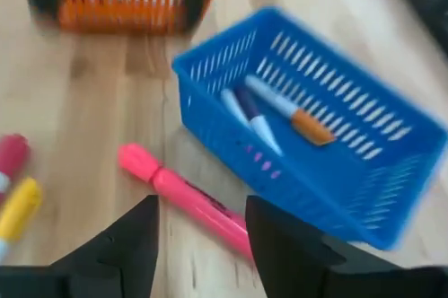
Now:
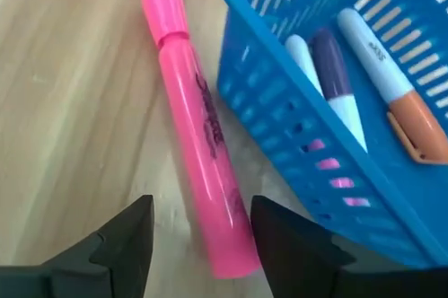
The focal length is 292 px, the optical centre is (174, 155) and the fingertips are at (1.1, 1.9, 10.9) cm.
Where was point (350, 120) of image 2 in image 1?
[263, 130]
